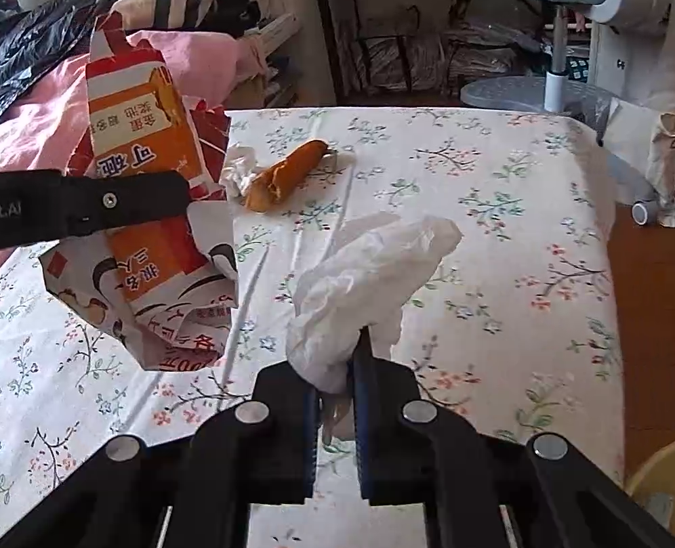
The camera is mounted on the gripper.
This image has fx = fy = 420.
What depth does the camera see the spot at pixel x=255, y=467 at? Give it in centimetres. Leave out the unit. 7.2
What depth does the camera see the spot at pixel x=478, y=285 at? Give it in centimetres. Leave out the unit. 23.3
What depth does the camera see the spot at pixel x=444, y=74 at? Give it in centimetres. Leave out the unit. 127.3
